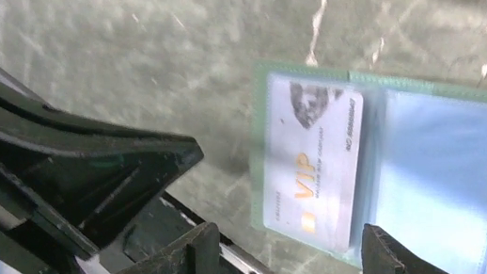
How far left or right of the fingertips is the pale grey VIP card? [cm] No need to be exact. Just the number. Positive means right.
1
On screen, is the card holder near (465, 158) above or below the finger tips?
above
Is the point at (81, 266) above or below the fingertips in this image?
below
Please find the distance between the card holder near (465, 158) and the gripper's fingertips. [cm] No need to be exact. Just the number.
8
